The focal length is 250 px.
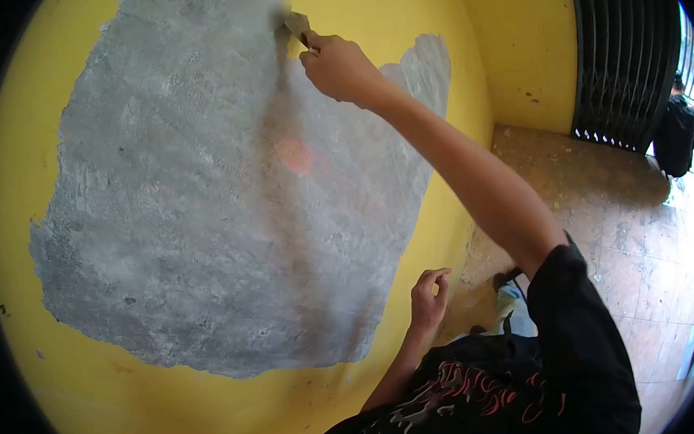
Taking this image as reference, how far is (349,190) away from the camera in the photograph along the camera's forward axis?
45.5 cm

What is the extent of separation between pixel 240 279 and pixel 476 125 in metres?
1.91

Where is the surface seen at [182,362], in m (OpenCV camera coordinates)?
(-0.234, 0.206, 0.242)

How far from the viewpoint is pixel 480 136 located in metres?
1.64

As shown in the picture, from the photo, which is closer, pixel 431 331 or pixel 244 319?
pixel 244 319

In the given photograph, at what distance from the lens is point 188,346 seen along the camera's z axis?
0.25 meters

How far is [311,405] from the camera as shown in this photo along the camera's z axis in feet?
1.57

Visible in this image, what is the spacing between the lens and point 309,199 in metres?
0.38

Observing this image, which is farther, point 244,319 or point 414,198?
point 414,198

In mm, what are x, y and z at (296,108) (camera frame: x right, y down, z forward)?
(-75, -157, 328)

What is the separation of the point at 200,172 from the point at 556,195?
185.0 cm

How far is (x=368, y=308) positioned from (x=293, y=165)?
0.41 meters

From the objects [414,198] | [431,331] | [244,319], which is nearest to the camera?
[244,319]

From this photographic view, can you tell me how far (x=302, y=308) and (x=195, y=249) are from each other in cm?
22.6

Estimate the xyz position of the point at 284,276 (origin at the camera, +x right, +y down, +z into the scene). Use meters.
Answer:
(-0.099, 0.095, 0.372)

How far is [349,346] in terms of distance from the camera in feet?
1.84

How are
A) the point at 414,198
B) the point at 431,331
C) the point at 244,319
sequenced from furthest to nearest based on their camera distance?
the point at 414,198, the point at 431,331, the point at 244,319

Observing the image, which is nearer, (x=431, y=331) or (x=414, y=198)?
(x=431, y=331)

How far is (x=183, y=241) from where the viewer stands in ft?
0.79

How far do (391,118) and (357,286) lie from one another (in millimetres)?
397

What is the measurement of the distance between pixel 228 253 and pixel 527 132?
1.99m

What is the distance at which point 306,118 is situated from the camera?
347 mm

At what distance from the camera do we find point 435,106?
70.4cm
